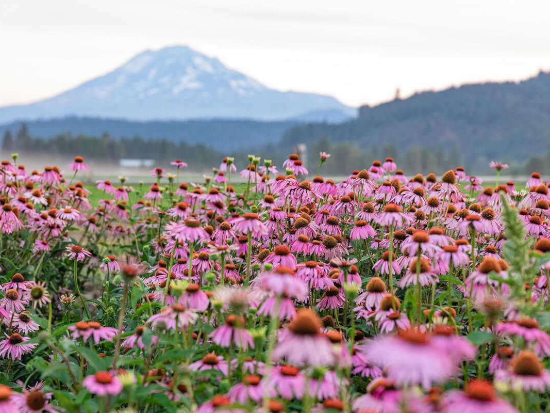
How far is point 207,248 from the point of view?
326cm

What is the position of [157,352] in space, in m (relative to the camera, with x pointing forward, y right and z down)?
(2.54, -0.63, 0.79)

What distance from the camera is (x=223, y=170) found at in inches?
199

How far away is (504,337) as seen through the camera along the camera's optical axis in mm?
2369

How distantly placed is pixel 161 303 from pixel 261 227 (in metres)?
0.68

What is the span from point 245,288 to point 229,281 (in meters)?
0.46

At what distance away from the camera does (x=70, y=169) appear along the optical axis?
5.19 meters

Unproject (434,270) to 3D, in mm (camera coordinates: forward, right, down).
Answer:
(2573, 859, 344)

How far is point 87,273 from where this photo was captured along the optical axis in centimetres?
499

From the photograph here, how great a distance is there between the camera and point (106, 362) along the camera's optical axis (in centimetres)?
192

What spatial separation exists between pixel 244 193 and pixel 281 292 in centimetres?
346

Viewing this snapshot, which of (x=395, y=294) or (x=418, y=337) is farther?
(x=395, y=294)

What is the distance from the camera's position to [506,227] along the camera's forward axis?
6.16 ft

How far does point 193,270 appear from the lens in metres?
3.02

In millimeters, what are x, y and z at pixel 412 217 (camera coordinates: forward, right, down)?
(3436, 989, 76)

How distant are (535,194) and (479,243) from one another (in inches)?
33.3

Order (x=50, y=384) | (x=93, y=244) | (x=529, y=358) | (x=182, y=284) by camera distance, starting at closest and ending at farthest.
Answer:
(x=529, y=358) → (x=182, y=284) → (x=50, y=384) → (x=93, y=244)

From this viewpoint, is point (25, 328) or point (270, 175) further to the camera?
point (270, 175)

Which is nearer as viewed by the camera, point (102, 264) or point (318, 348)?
point (318, 348)

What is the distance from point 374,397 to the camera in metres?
1.63

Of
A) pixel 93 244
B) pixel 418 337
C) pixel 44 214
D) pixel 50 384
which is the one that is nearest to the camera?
pixel 418 337

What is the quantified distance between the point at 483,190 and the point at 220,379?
3063 mm

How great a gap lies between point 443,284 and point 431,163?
75.6 metres
